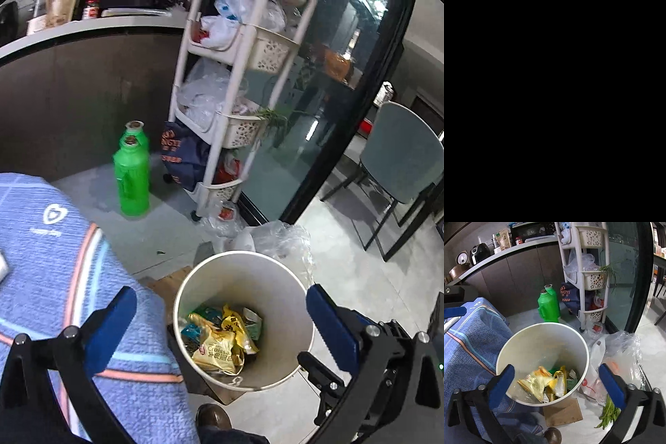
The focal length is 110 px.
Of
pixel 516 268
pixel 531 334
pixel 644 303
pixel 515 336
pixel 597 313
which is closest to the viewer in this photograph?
pixel 515 336

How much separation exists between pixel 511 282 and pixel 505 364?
0.993 m

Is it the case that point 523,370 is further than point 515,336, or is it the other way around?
point 523,370

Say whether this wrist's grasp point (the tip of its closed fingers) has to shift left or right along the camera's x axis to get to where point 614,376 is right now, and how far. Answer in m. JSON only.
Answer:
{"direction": "right", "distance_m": 0.050}

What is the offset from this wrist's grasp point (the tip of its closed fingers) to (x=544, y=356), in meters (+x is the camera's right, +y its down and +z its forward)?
(-0.041, 0.038, 0.217)

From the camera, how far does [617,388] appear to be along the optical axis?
65 millimetres

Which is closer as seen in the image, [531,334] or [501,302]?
[531,334]

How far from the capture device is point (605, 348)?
0.580 m

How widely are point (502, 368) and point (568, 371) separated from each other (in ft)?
0.706

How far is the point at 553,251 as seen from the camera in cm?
80.0

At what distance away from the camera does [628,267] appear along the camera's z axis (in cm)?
38.2

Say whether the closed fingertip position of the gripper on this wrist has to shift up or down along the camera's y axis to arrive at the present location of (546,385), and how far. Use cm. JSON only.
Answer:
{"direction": "down", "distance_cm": 10.9}

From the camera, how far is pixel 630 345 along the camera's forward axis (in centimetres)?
49.2

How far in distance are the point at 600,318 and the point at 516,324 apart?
2.832 ft

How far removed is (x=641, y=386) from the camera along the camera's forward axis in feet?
1.068

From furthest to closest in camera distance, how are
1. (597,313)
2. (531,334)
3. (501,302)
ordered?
(501,302), (597,313), (531,334)

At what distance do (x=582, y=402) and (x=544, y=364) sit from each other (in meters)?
0.360

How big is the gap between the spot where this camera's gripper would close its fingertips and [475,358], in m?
0.163

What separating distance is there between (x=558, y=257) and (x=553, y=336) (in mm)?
955

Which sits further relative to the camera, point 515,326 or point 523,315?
point 523,315

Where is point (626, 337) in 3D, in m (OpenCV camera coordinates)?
(0.440, 0.024, 0.540)

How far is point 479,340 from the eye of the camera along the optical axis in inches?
6.90

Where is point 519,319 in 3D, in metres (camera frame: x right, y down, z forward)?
(-0.409, -0.156, 1.158)

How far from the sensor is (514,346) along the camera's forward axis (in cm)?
26.2

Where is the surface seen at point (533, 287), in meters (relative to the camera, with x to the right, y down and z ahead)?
(-0.236, -0.484, 1.039)

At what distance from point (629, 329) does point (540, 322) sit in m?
0.809

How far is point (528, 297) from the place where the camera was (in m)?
1.103
